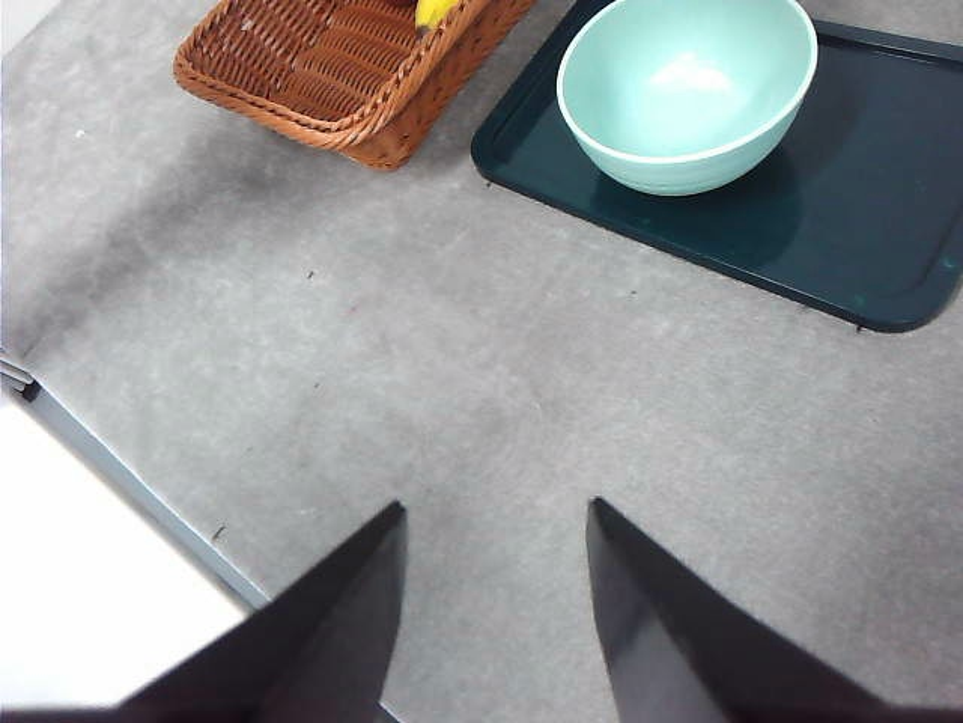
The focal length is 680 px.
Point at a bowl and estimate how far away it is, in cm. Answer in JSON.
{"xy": [685, 97], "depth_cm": 37.6}
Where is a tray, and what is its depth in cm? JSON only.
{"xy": [843, 210], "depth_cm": 32.7}
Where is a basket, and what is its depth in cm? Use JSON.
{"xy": [346, 68], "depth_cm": 48.1}
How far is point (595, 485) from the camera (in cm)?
30.9
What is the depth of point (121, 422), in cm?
41.0
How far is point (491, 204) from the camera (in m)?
0.40
